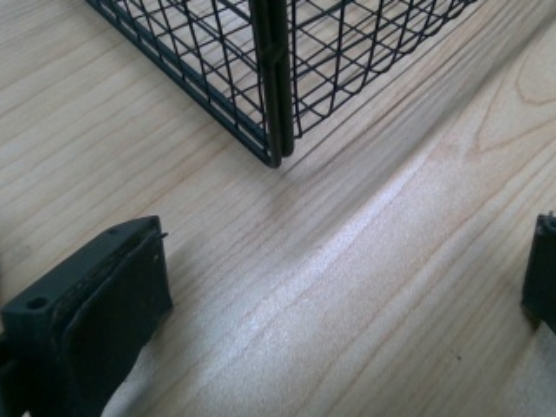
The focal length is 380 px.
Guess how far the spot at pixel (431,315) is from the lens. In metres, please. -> 0.090 metres
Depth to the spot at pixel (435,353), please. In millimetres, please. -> 86 millimetres
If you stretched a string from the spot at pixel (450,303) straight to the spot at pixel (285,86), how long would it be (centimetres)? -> 6.5 centimetres
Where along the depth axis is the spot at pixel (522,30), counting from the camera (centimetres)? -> 13.0 centimetres
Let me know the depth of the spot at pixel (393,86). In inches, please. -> 4.8 inches
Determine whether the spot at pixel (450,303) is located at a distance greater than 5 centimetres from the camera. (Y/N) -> Y
